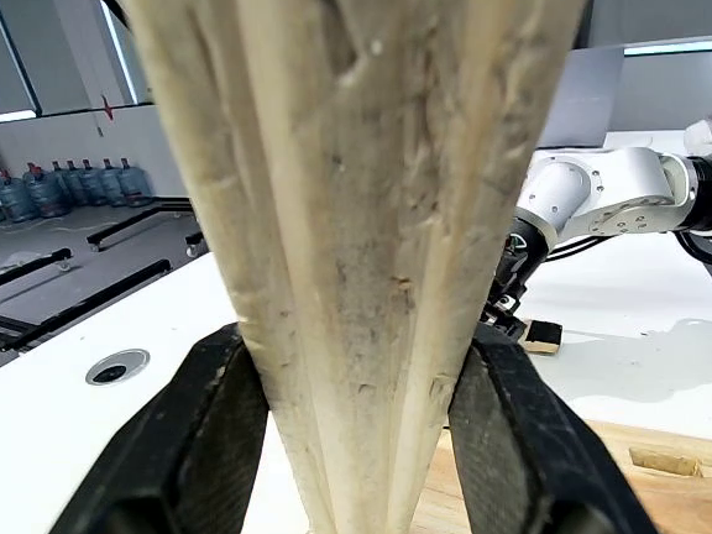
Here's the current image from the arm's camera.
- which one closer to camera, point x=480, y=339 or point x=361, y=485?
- Point x=480, y=339
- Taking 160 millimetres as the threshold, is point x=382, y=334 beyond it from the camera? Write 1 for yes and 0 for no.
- 0
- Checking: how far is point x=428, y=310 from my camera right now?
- Approximately 63 millimetres
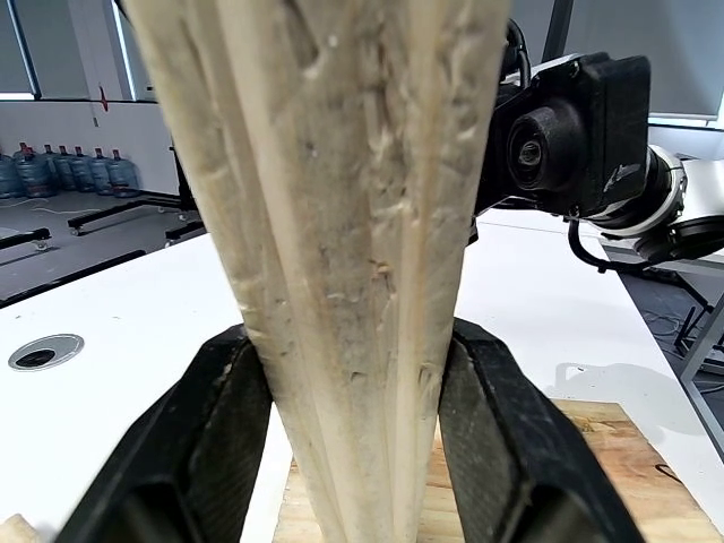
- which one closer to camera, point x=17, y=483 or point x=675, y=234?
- Point x=17, y=483
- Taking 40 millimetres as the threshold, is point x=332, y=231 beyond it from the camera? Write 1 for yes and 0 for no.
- 1
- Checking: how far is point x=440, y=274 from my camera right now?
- Approximately 60 millimetres
